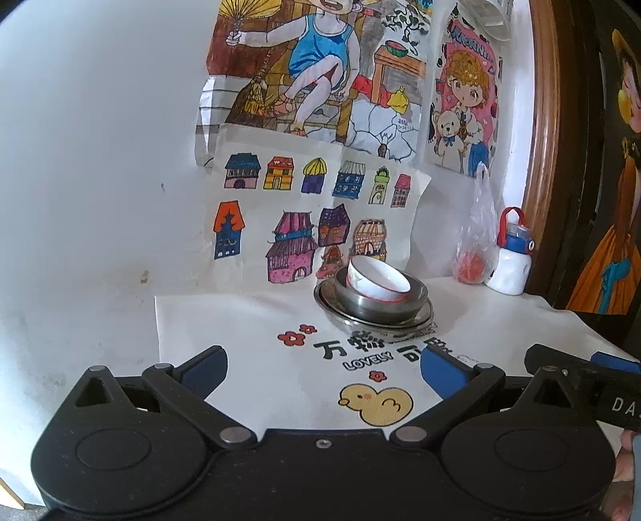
Where along the depth axis is the steel bowl @ 381,307, counting from the camera?
=> About 34.2cm
Okay, how far behind pixel 419,370 does pixel 453,70 sit?
=> About 15.2cm
which one closer to camera, pixel 292,142 or pixel 540,174?
=> Pixel 292,142
Is the separation between pixel 131,366 and the camera under 20cm? Return a boolean.
=> False
How far is the steel bowl @ 381,307 away from pixel 131,366?
=> About 37.7cm
